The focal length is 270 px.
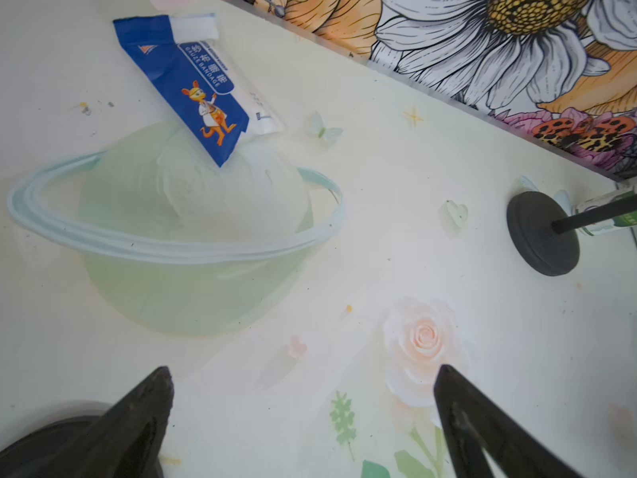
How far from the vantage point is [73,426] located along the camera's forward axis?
166 mm

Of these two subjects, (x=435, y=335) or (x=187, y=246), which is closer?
(x=187, y=246)

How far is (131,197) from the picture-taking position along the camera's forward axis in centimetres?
22.5

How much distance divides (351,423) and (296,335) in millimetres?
84

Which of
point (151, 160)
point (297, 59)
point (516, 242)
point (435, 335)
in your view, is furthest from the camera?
point (516, 242)

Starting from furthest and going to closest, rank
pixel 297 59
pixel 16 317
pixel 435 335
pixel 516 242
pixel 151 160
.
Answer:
1. pixel 516 242
2. pixel 297 59
3. pixel 435 335
4. pixel 151 160
5. pixel 16 317

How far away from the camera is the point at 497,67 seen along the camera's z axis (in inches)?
15.46

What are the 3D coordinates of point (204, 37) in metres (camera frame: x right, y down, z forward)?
(-0.119, -0.197, 0.269)

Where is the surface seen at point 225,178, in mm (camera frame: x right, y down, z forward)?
(-93, -57, 261)

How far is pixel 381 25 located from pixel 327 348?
15.20 inches

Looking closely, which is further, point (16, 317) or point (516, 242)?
point (516, 242)

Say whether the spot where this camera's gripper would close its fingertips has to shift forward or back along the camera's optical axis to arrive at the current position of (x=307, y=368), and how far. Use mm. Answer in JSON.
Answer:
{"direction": "forward", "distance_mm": 141}

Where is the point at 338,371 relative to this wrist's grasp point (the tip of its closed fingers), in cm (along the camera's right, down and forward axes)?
(2.2, 6.4, 15.0)

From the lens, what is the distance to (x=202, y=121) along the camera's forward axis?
0.784ft

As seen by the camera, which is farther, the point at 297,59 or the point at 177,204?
the point at 297,59

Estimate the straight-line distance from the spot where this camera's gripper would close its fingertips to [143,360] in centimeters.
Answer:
16.5

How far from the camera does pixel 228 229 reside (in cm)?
24.8

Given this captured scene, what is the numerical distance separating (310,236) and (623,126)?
578 millimetres

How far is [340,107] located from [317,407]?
0.32 meters

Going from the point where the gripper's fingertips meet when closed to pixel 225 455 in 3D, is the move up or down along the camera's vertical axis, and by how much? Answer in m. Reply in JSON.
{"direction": "down", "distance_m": 0.101}

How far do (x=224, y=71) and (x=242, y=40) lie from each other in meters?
0.10

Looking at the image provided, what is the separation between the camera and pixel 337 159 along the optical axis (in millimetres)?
320

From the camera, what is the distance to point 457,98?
44.8 centimetres

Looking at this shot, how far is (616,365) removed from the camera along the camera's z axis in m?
0.38

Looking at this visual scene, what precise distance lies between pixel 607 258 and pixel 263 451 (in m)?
0.57

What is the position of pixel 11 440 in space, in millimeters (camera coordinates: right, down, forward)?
(-190, 117, 160)

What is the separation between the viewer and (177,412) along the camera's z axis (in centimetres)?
19.5
